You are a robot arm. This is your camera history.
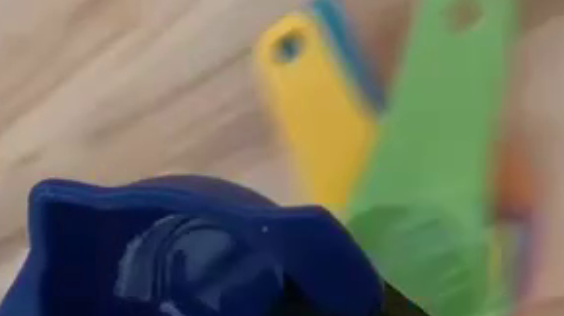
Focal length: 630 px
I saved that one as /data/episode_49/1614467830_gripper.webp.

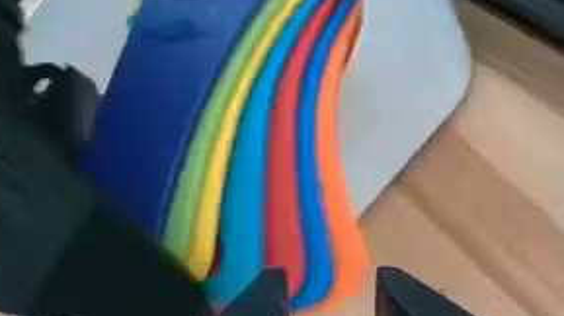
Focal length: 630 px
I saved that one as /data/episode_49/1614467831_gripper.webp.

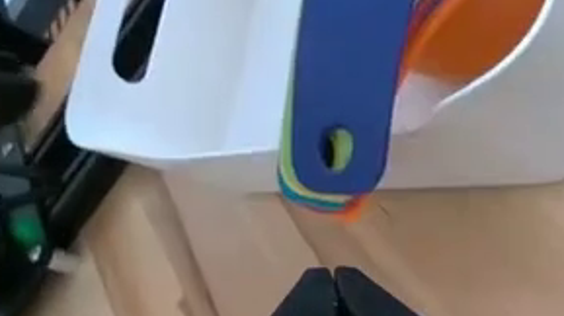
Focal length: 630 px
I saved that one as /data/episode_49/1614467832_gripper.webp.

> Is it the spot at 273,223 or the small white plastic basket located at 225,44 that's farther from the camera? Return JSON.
{"result": "small white plastic basket located at 225,44"}
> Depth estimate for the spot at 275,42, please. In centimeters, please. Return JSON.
{"result_cm": 31.0}
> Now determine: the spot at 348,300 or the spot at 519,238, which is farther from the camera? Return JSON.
{"result": "spot at 519,238"}
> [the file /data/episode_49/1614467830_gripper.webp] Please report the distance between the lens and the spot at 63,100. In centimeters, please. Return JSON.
{"result_cm": 36.4}
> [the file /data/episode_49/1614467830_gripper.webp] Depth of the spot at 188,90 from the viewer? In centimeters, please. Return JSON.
{"result_cm": 32.4}
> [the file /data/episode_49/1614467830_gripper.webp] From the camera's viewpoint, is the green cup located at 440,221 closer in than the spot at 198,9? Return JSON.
{"result": true}
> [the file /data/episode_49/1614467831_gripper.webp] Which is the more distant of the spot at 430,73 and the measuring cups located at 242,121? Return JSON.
{"result": "spot at 430,73"}
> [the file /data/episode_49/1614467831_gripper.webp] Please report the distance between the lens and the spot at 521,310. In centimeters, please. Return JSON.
{"result_cm": 17.7}
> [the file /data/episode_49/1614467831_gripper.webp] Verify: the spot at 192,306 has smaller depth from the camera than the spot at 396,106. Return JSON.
{"result": true}
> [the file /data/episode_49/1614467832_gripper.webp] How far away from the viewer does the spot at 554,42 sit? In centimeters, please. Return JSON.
{"result_cm": 15.0}
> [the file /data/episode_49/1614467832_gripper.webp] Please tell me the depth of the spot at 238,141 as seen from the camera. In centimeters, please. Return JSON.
{"result_cm": 30.2}
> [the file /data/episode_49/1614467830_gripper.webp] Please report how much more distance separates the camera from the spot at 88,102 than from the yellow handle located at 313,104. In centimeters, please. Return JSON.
{"result_cm": 12.9}
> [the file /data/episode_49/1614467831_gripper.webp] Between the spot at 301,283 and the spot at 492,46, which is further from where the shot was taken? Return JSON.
{"result": "spot at 492,46"}
